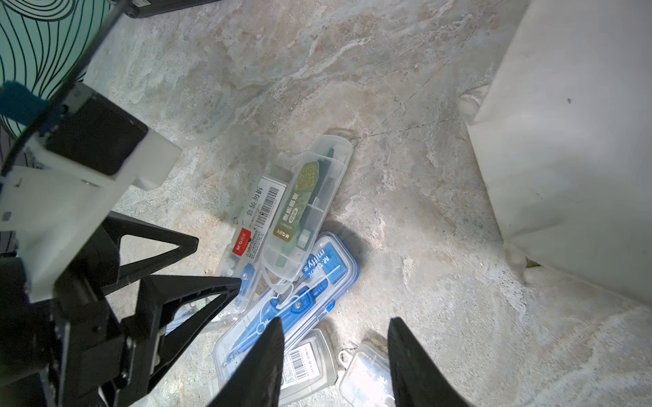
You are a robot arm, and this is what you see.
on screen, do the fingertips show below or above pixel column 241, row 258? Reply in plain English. In the image, the fingertips are below pixel column 241, row 258.
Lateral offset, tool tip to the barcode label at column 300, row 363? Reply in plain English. About 2.7 cm to the left.
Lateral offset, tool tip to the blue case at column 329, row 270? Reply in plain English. About 0.2 cm to the left.
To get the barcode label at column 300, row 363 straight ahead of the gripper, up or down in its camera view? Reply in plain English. Should be down.
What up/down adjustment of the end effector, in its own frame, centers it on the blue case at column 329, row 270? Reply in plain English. It's 4.9 cm down.
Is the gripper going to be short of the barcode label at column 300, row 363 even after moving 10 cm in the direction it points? no
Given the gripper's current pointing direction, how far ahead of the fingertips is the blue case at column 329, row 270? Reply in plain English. 8.7 cm or so.
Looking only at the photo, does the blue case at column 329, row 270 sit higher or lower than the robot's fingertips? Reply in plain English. In the photo, the blue case at column 329, row 270 appears higher than the robot's fingertips.
